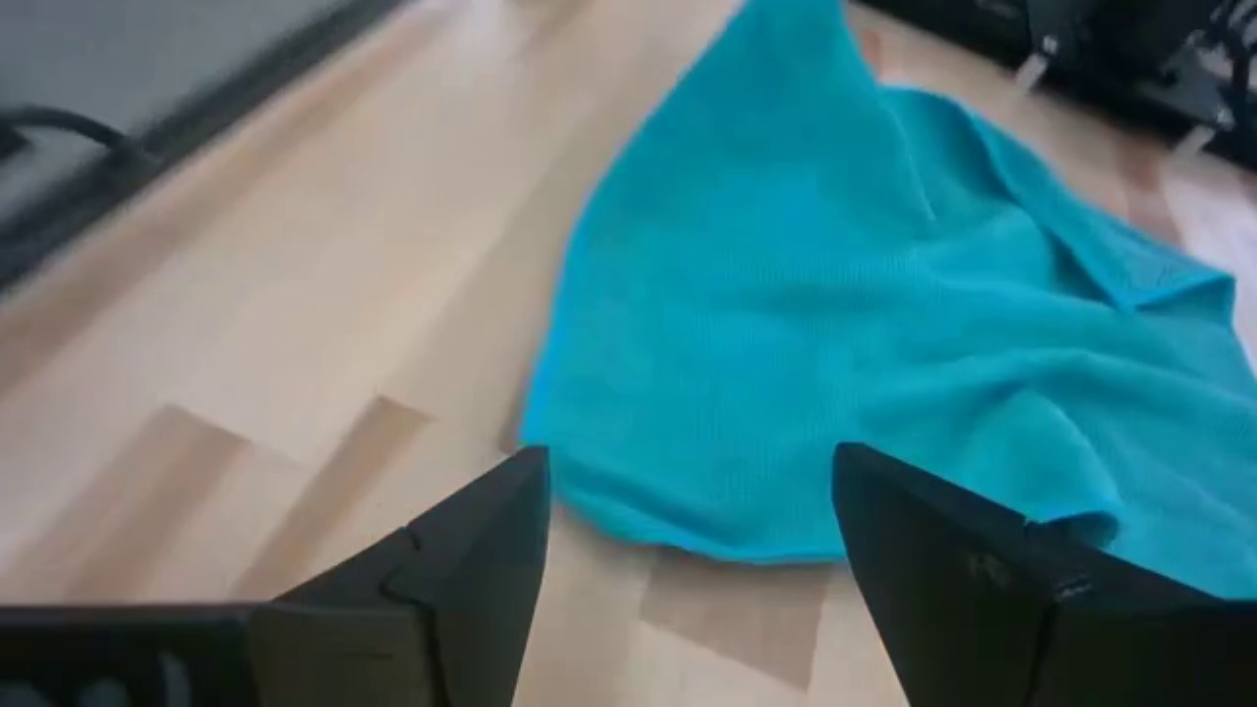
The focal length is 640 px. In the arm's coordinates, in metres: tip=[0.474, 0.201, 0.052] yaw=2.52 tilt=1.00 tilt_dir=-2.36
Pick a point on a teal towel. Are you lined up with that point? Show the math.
Teal towel: pixel (849, 281)
Going straight down, the gripper lands at: (608, 572)
Offset right in the picture ~ 0.087 m
Offset up in the picture ~ 0.110 m
Picture right, in the arm's axes = (cos(yaw), sin(yaw)) = (cos(2.52), sin(2.52)) = (-0.813, 0.582)
Picture up, in the arm's axes = (-sin(yaw), cos(yaw)) = (-0.582, -0.813)
Move = offset right * picture right + offset up * picture up = 0.087 * (-0.813, 0.582) + 0.110 * (-0.582, -0.813) = (-0.135, -0.039) m
Goal = tip + move = (0.474, 0.201) + (-0.135, -0.039) = (0.339, 0.162) m
Distance to move = sqrt((-0.135)**2 + (-0.039)**2) = 0.141 m
Lined up (within 0.02 m)? 0.141 >= 0.02, so no
